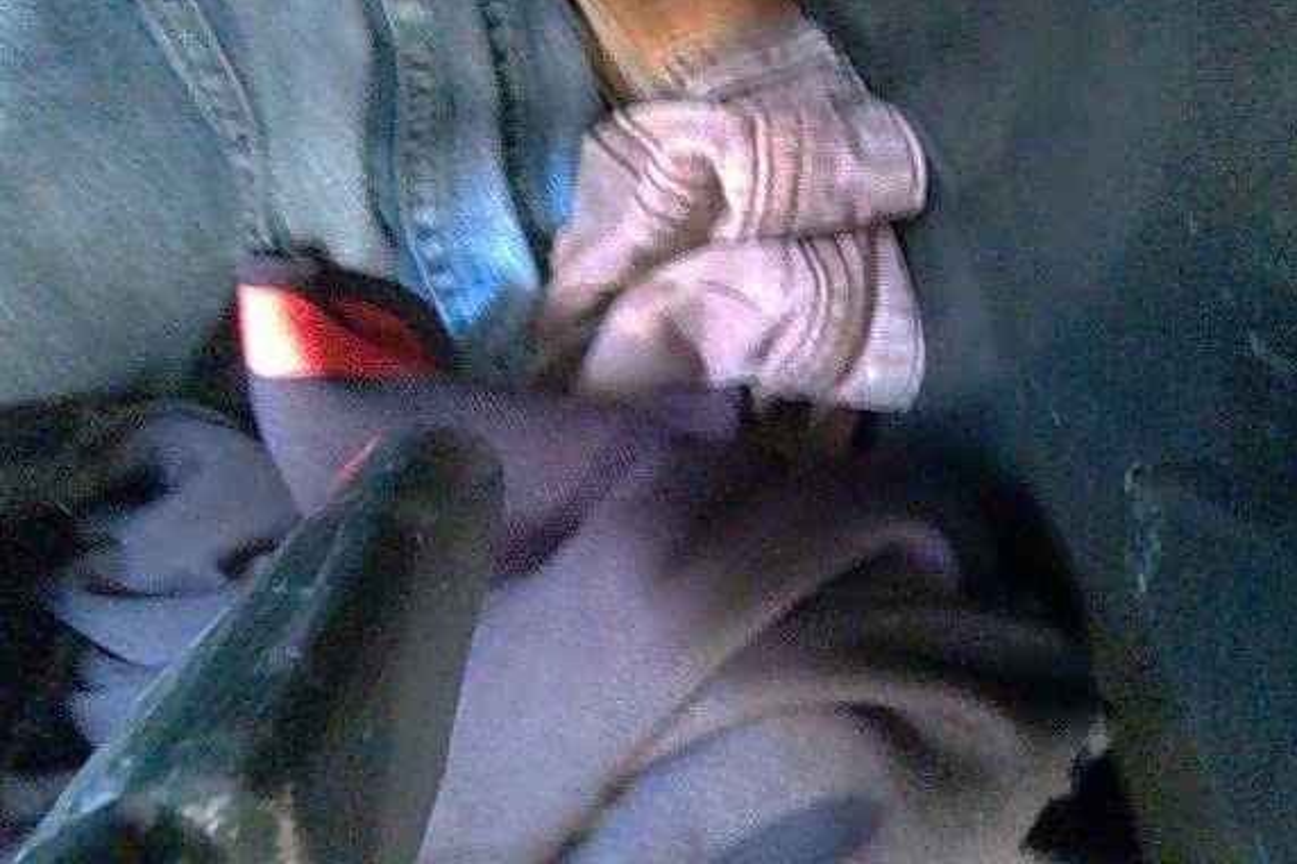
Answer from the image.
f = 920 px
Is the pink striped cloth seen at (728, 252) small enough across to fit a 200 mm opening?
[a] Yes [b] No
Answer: a
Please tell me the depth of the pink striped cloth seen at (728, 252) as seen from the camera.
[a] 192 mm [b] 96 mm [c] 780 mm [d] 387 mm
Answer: a
